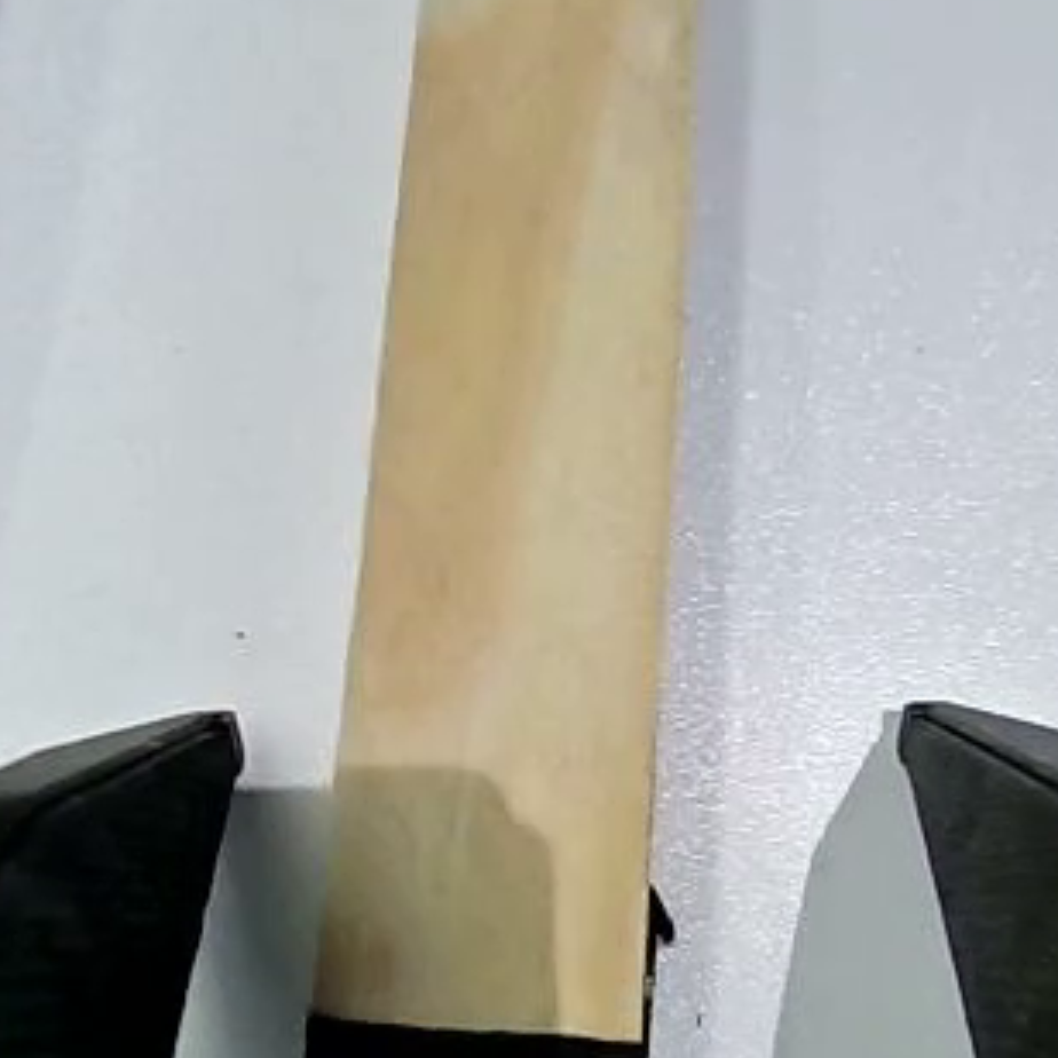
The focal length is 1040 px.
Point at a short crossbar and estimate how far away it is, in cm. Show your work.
Position in the image: (523, 465)
Edges: (366, 506), (668, 528)
Size in the image = √((668 - 366)² + (528 - 506)²) = 303 px
Actual size ≈ 2.8 cm
Depth = focal length · actual size / size in the image = 1040 · 2.8 / 303 = 9.6 cm
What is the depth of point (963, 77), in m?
0.12
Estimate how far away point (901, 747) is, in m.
0.10
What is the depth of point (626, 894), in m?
0.09
